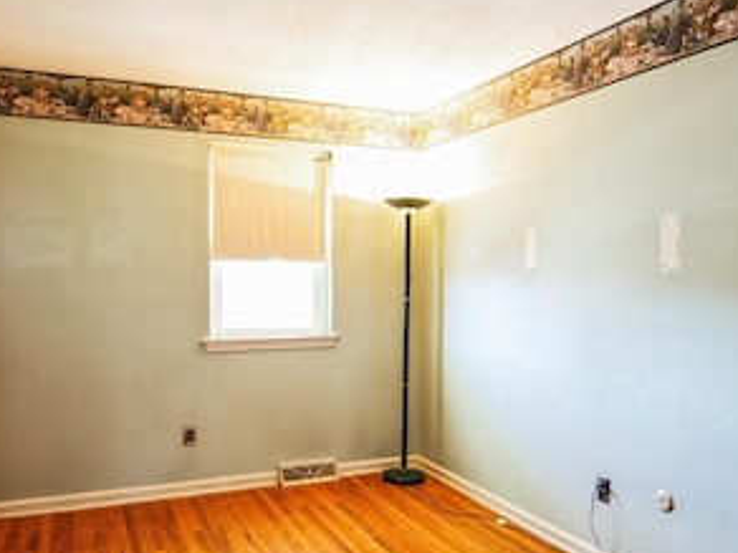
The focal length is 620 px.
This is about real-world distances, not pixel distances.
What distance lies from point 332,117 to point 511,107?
1.27 metres

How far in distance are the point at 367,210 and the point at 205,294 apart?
1307 millimetres

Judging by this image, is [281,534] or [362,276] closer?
[281,534]

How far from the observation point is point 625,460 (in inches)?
118

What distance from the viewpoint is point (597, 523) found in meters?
3.12

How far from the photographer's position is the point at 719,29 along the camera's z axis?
103 inches

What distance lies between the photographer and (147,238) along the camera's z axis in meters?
3.81

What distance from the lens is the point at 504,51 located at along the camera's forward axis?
11.0 feet

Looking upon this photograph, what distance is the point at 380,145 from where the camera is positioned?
14.8 feet

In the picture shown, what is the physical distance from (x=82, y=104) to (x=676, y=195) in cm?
324

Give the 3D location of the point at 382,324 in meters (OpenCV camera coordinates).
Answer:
(0.08, 0.35, 4.53)

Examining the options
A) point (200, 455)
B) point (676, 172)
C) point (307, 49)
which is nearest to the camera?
point (676, 172)

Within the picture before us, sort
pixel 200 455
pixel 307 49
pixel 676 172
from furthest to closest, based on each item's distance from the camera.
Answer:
1. pixel 200 455
2. pixel 307 49
3. pixel 676 172

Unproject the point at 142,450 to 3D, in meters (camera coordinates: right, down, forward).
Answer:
(-1.43, 1.09, 3.77)

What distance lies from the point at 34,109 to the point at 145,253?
1.05 meters

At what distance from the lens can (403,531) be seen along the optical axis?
3.46 m

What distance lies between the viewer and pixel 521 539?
11.2ft

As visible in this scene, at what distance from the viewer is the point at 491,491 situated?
153 inches

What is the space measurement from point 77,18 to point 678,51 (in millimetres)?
2699

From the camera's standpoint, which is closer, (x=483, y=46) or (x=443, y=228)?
(x=483, y=46)

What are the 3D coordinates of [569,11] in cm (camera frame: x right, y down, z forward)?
(89, -120, 287)

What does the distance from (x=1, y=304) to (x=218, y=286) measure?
1287 mm
